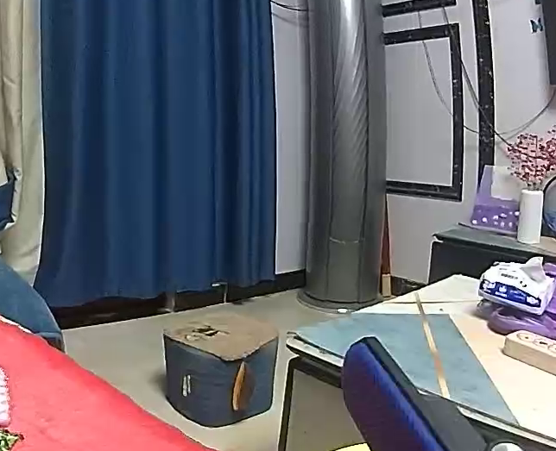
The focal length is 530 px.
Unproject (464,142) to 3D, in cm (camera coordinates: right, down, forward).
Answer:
(89.1, -36.3, 235.3)

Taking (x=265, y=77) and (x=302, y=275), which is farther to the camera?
(x=302, y=275)

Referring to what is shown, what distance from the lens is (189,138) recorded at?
87.20 inches

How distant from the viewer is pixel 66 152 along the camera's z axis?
1884 mm

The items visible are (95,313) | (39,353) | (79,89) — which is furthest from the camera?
(95,313)

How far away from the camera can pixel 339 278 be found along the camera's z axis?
8.277 ft

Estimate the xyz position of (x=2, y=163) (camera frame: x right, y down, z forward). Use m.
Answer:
(-0.930, -0.211, 1.617)

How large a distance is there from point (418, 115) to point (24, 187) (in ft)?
6.003

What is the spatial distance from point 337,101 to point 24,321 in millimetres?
1793

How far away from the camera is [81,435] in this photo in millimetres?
335

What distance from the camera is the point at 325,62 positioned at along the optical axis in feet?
7.953

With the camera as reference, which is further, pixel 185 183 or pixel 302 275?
pixel 302 275

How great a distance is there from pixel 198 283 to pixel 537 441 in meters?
1.891

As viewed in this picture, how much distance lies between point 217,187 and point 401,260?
102.8 cm

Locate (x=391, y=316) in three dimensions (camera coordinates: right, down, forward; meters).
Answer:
(0.249, 0.191, 1.109)

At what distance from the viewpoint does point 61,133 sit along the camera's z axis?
1.872 metres

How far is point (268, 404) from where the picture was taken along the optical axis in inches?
59.62

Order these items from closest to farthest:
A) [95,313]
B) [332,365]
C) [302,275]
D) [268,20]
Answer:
[332,365], [95,313], [268,20], [302,275]

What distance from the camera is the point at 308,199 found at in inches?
107.83

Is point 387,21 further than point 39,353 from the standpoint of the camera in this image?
Yes

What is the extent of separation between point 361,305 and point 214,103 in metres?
1.168

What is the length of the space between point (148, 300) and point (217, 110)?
2.938ft

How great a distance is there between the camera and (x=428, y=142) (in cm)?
249.9
